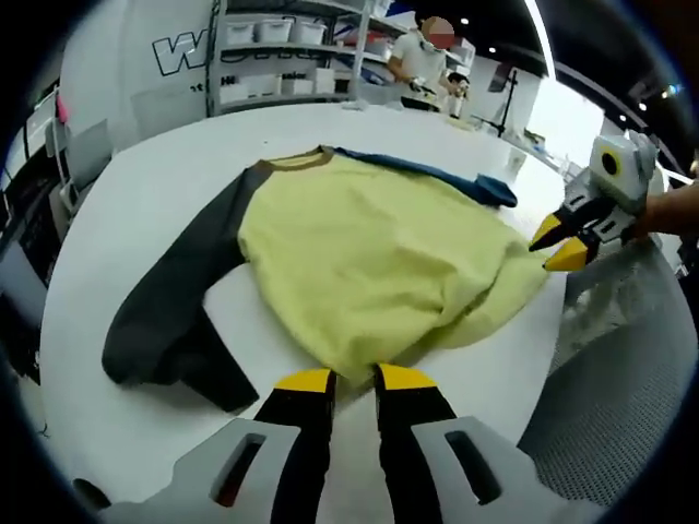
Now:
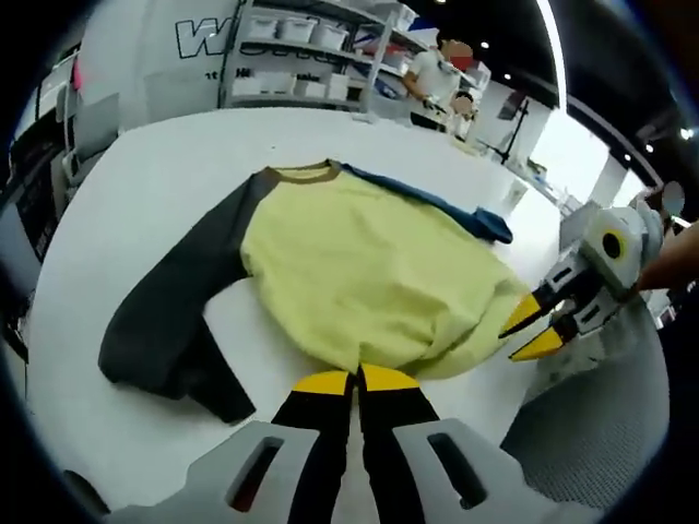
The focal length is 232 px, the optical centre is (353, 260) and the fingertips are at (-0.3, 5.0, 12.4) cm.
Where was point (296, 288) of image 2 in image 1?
[294, 268]
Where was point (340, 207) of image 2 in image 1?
[335, 188]
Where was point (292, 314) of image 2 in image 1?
[288, 295]
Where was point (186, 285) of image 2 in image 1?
[185, 277]
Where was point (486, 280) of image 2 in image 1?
[494, 243]
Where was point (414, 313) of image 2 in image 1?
[420, 277]
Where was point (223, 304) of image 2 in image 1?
[223, 290]
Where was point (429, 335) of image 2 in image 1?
[439, 302]
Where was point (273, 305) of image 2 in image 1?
[269, 288]
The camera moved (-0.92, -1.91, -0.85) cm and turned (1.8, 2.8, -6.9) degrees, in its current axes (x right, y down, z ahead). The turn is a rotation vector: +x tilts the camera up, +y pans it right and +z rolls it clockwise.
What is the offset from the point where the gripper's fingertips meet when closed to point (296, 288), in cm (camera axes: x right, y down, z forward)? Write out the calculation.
Same point in image 1: (294, 268)
Lens distortion: too large to triangulate
Estimated depth ≈ 19.2 cm
Right of the camera ≈ -4.9 cm
Down from the camera ≈ 2.4 cm
From the fingertips = (right, down, depth) - fingertips = (-4.9, 2.4, 19.2) - (-0.3, 5.0, 12.4) = (-4.6, -2.6, 6.8) cm
Is that point where the fingertips would close? no
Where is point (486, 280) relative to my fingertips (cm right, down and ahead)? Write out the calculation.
Same point in image 1: (494, 243)
Lens distortion: too large to triangulate
Estimated depth ≈ 26.8 cm
Right of the camera ≈ 17.4 cm
Down from the camera ≈ 2.5 cm
From the fingertips = (right, down, depth) - fingertips = (17.4, 2.5, 26.8) - (-0.3, 5.0, 12.4) = (17.7, -2.5, 14.4) cm
Is that point where the fingertips would close? no
